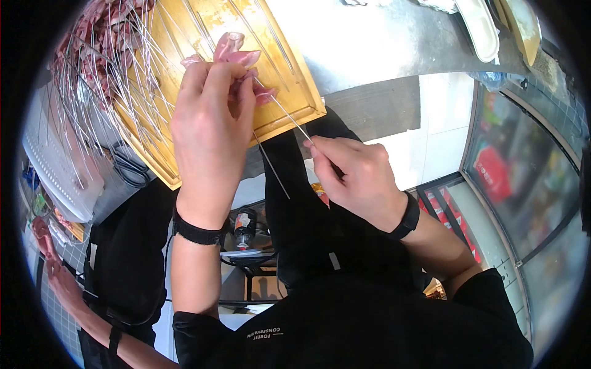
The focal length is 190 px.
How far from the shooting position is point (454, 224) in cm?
124.5

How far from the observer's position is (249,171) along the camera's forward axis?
1204mm

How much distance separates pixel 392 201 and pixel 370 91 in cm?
94.7

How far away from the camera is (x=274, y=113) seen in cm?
20.3

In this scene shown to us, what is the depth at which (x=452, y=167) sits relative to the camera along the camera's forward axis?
1.405 m

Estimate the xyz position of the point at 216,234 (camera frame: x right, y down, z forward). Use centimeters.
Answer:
(-9.2, 4.7, 17.3)

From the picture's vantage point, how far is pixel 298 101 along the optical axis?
19.7 cm

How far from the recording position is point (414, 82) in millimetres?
871

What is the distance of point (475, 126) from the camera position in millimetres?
996

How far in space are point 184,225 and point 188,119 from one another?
0.344 ft

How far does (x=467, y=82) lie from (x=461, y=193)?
1.046 meters

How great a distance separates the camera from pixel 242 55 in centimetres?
14.3

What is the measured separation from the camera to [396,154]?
126.3cm

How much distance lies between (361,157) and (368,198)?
0.046 m

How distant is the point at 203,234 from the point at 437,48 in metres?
0.364

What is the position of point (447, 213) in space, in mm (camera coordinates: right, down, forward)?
(1253, 219, 1334)

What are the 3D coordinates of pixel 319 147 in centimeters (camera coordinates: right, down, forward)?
(1.3, -4.4, 19.7)

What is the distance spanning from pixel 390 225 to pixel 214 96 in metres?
0.228
